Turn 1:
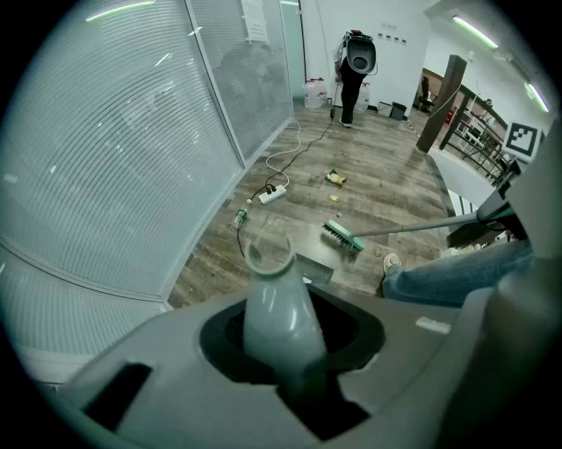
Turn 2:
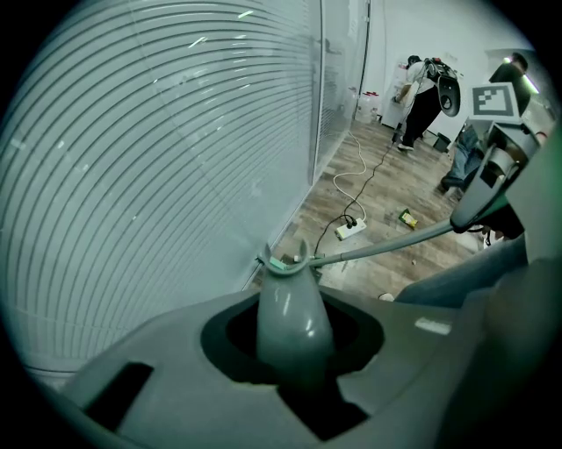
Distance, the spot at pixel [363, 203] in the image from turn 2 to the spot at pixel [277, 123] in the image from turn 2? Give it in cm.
~81.3 cm.

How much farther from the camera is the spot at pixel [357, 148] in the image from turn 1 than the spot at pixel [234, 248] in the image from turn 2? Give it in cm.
67.4 cm.

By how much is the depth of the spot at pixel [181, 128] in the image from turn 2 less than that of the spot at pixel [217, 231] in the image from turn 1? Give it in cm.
70.8 cm.

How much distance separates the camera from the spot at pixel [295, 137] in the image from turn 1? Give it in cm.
~136.7 cm.

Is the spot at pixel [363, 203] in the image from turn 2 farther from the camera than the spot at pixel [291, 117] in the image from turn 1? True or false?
False.

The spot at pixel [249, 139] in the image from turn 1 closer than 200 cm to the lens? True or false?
True.

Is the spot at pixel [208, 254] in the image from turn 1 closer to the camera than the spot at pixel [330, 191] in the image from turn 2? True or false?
True.

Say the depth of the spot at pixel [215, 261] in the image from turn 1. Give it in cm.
~76.6 cm.

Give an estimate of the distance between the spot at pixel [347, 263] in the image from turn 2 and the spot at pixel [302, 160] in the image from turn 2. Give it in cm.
~63.3 cm.

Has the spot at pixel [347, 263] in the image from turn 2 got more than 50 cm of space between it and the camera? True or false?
True.

